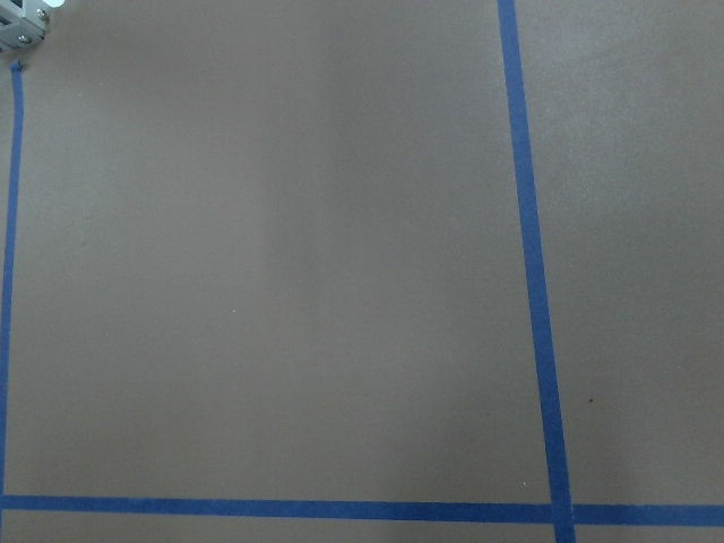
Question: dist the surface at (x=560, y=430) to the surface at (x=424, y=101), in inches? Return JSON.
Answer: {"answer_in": 8.4}

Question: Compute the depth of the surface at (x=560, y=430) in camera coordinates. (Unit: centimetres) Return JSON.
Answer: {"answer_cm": 28.1}

